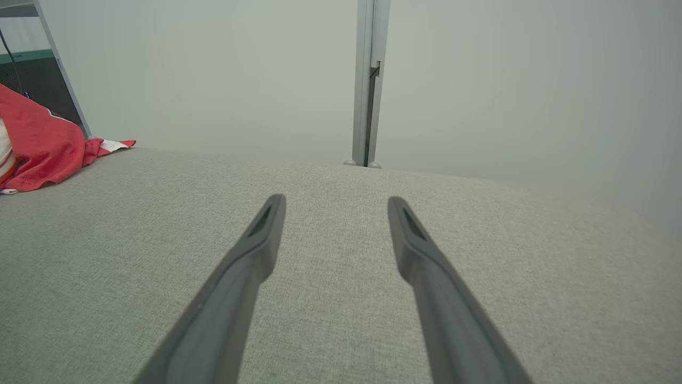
The estimated depth of the point at <303, 304> from the camera is 201 mm.
Checking the point at <381, 68> against the point at <74, 144>, the one with less depth is the point at <74, 144>.
The extra depth of the point at <148, 226> over the point at <539, 273> is 45 mm.
Of the point at <56, 154> and the point at <82, 32>, the shallower in depth is the point at <56, 154>.
The distance separating the point at <148, 226> and the point at <303, 304> is roughly 201 mm.
